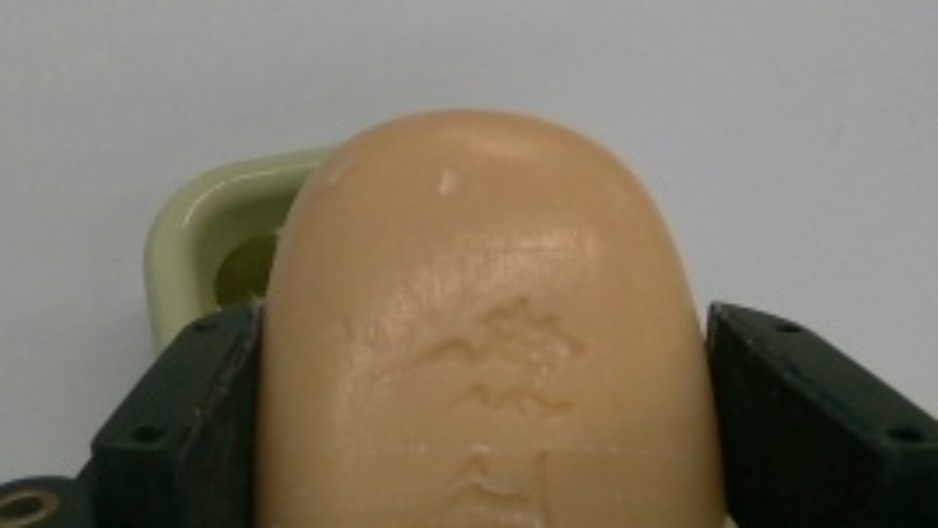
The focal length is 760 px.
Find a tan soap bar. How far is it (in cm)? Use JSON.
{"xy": [491, 508], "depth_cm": 7.6}
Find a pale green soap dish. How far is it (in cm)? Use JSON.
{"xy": [208, 260], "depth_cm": 13.6}
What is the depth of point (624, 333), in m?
0.084
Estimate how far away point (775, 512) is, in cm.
8.1
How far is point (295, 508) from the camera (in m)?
0.079
